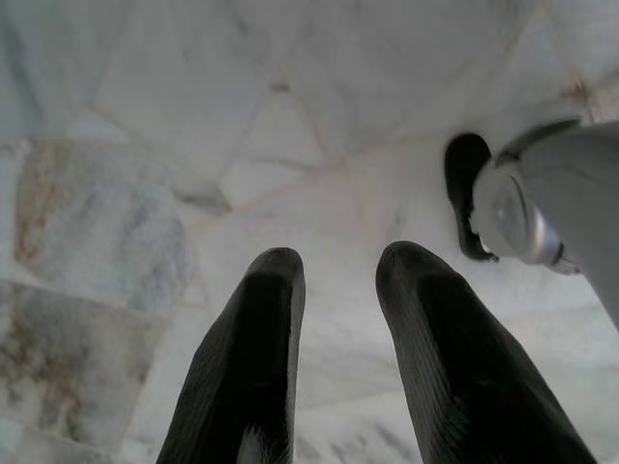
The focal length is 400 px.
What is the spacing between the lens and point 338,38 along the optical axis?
652 millimetres

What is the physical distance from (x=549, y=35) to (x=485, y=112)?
0.464 feet

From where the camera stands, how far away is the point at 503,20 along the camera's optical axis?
23.54 inches

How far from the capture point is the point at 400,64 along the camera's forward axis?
634 millimetres

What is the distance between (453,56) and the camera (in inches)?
24.26

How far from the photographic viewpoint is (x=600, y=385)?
628mm

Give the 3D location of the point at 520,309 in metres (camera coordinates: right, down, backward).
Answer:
(0.339, 0.127, -0.638)

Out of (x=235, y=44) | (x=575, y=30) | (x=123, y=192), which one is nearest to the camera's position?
(x=575, y=30)

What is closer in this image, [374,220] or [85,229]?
[374,220]

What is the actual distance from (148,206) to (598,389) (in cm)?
85.2

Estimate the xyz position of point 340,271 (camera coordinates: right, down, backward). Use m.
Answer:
(0.049, 0.069, -0.690)

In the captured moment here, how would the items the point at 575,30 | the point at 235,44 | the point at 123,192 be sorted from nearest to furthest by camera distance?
the point at 575,30
the point at 235,44
the point at 123,192

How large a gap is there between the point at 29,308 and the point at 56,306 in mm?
77

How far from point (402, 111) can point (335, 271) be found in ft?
0.955

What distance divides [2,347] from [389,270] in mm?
1135

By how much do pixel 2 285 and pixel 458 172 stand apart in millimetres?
1007

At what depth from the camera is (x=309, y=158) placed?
68.3cm

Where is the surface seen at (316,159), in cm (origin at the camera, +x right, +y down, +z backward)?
(0.7, -12.6, -68.0)

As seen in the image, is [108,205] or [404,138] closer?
[404,138]

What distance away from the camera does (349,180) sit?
2.201 ft

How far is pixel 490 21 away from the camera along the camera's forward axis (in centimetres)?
60.1

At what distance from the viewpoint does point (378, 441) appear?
71.4 cm

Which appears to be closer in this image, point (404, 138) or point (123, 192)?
point (404, 138)
